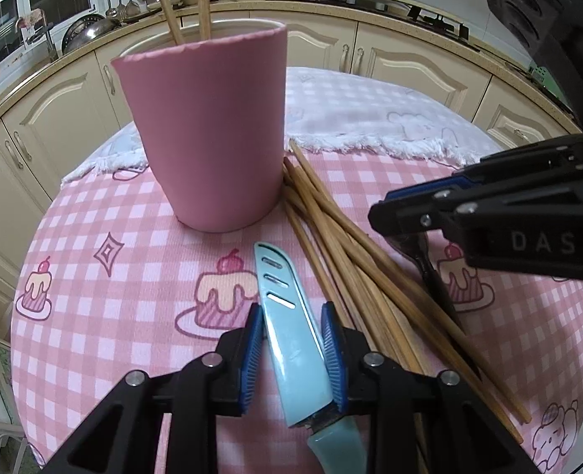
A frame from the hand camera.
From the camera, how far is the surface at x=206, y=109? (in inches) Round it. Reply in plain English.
The surface at x=206, y=109 appears at a camera distance of 3 in.
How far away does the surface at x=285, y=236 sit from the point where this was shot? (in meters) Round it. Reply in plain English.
In camera coordinates, the surface at x=285, y=236 has a depth of 0.15 m.
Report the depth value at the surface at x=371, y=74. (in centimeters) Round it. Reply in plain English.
The surface at x=371, y=74 appears at a camera distance of 65 cm.
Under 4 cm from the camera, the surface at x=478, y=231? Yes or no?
no
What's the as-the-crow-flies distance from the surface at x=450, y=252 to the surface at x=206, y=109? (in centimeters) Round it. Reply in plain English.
Going straight from the surface at x=450, y=252 to the surface at x=206, y=109 covers 17 cm.
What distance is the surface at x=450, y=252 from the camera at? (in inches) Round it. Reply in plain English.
From the lens, the surface at x=450, y=252 is about 6 in away.
